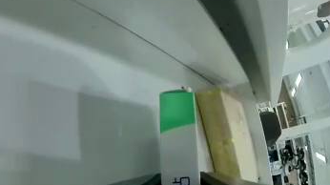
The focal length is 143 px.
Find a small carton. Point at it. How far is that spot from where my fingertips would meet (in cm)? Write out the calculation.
Where the fingertips would meet: at (186, 171), depth ≈ 11.0 cm
Small carton: at (180, 160), depth ≈ 8.2 cm
Ahead = object depth - fingertip depth = 8.2 - 11.0 = -2.8 cm
Right of the fingertips ≈ -0.6 cm
Down from the fingertips ≈ -2.1 cm
Straight-line distance = √(ahead² + right² + down²) = √((-2.8)² + (-0.6)² + (-2.1)²) = 3.6 cm
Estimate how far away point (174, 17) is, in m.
0.128
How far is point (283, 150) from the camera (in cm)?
423.3
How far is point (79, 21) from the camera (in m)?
0.098
